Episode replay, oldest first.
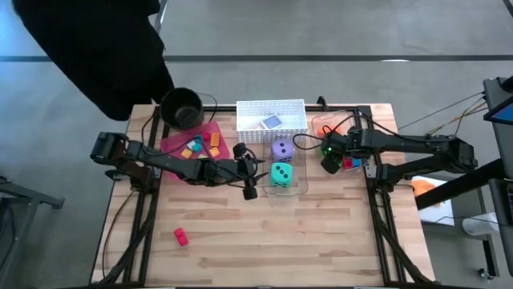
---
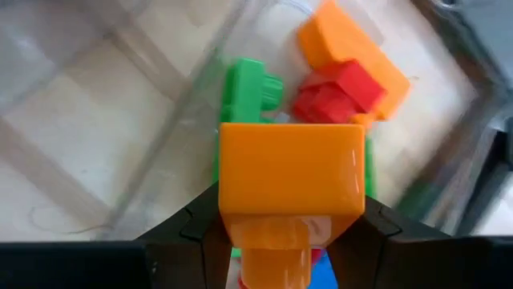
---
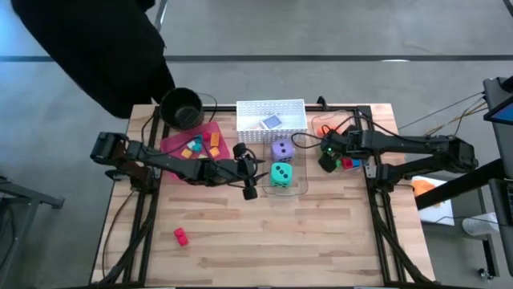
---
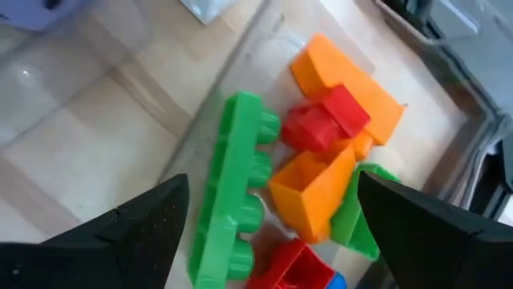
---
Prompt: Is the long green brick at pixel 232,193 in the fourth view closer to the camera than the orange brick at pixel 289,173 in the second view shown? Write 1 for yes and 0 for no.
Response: 0

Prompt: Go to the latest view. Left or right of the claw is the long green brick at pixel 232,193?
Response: left

